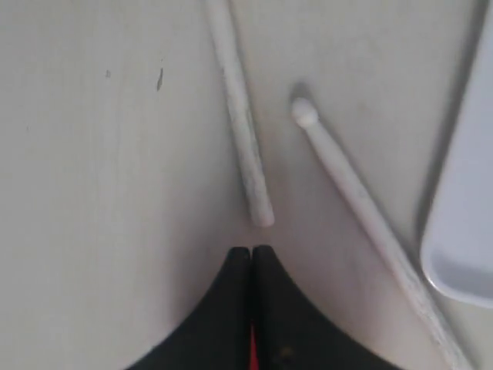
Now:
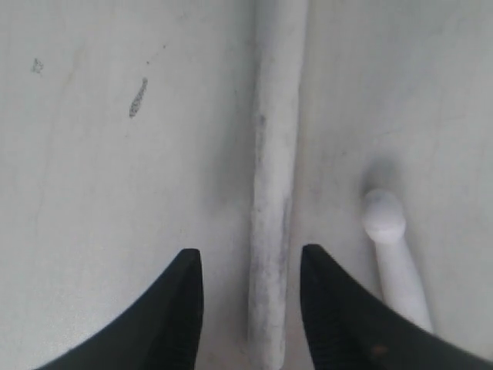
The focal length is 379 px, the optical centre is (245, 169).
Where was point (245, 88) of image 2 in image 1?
[211, 59]
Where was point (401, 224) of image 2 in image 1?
[310, 108]
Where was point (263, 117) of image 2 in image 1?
[222, 69]
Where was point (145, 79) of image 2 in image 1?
[161, 68]
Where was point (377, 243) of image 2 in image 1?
[303, 125]
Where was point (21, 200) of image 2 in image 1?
[110, 148]
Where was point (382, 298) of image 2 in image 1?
[322, 164]
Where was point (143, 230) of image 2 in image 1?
[176, 152]
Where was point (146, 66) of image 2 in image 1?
[161, 60]
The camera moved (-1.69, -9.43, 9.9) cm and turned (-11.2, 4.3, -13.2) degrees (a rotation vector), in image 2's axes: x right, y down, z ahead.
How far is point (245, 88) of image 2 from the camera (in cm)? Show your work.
In image 1: (211, 59)
Lens distortion: small
Corrected for the turn = (211, 59) rotated by (11.2, -4.3, 13.2) degrees = (216, -37)
Parallax in y = -37 - 88 = -125 px
Pixels from centre = -37 - 169 = -206 px
Depth = (focal length · move down - pixels from centre · move ahead) / parallax = (379 · (-9.43) - (-206) · 9.9) / (-125) = (-3573.97 - (-2039.4)) / (-125) = -1534.57 / (-125) = 12.3 cm
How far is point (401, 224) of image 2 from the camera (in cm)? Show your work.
In image 1: (310, 108)
Lens distortion: small
Corrected for the turn = (310, 108) rotated by (11.2, -4.3, 13.2) degrees = (305, 45)
Parallax in y = 45 - 224 = -179 px
Pixels from centre = 45 - 169 = -124 px
Depth = (focal length · move down - pixels from centre · move ahead) / parallax = (379 · (-9.43) - (-124) · 9.9) / (-179) = (-3573.97 - (-1227.6)) / (-179) = -2346.37 / (-179) = 13.1 cm
